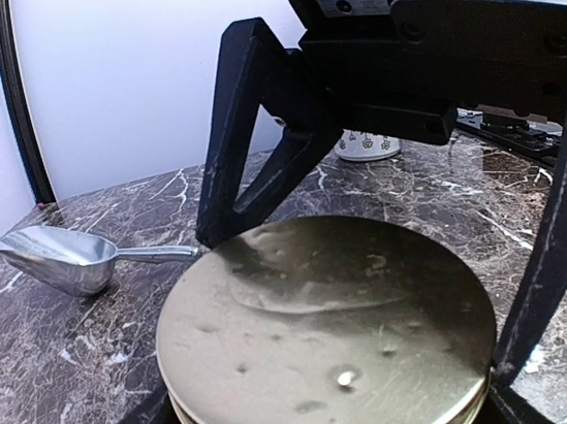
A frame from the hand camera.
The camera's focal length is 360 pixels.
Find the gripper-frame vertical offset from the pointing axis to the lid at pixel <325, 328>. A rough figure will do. 3 cm up.
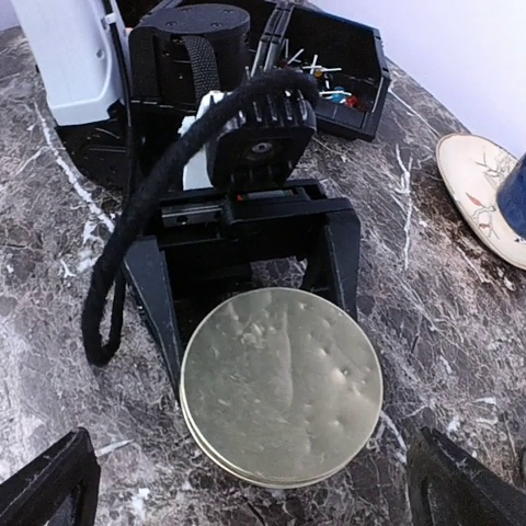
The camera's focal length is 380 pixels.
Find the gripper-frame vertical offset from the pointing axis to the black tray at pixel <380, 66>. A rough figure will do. 12 cm up.
